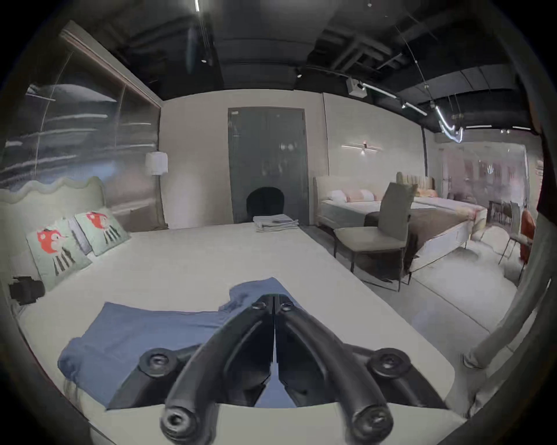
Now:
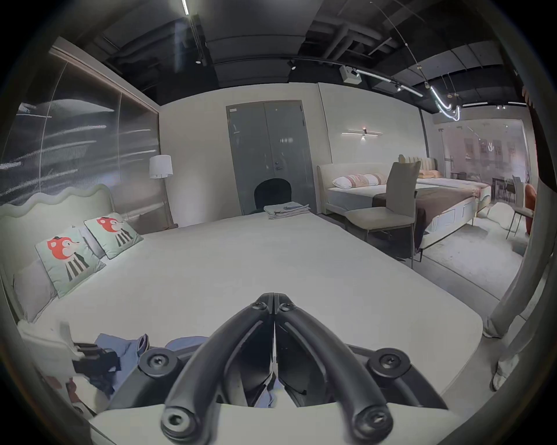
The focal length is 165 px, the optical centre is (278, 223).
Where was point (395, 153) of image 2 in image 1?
[393, 169]
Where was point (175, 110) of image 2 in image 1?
[178, 106]
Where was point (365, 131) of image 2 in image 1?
[365, 146]
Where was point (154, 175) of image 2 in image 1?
[149, 171]
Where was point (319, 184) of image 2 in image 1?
[314, 195]
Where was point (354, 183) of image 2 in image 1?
[349, 197]
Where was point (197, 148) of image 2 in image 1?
[195, 148]
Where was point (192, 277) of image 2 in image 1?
[169, 291]
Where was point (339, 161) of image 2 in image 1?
[336, 174]
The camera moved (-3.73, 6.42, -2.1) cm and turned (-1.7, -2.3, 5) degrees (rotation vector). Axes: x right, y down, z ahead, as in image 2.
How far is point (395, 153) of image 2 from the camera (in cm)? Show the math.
In image 1: (393, 169)
Lens distortion: too large to triangulate
Estimated depth ≈ 318.8 cm
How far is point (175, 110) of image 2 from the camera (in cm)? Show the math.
In image 1: (178, 106)
Lens distortion: too large to triangulate
Estimated depth ≈ 230.2 cm
